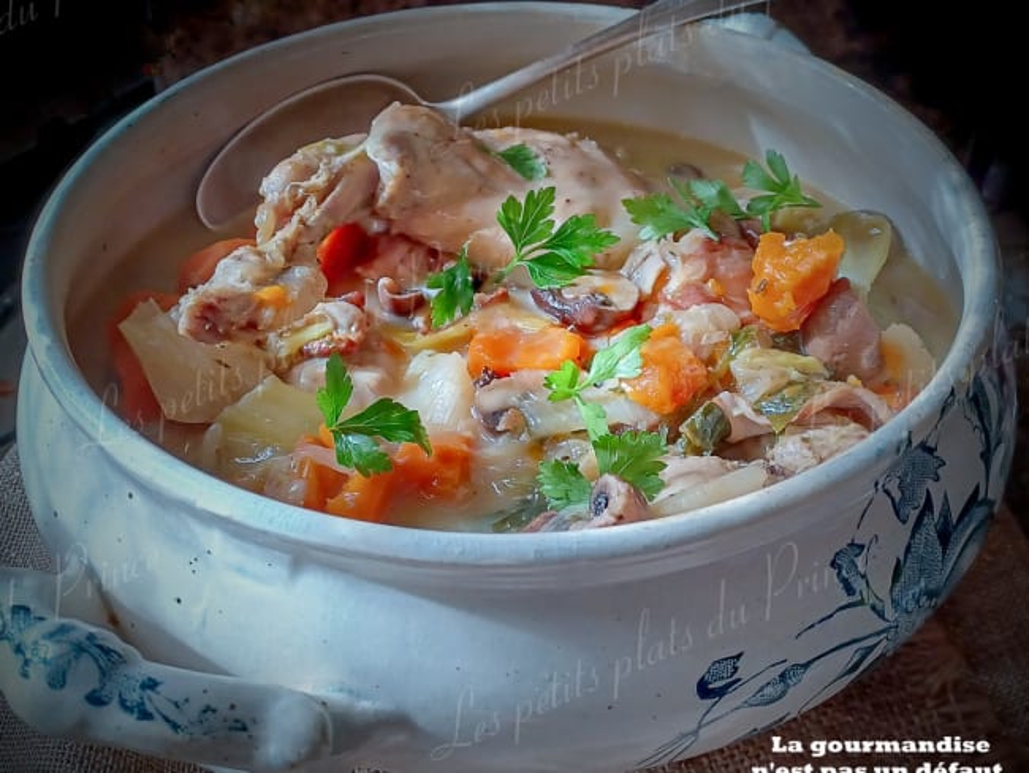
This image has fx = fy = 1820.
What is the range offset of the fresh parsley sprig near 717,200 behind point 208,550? approximately 115 millimeters
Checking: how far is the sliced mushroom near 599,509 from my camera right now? approximately 408 millimeters
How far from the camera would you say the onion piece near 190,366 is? approximately 473 millimeters
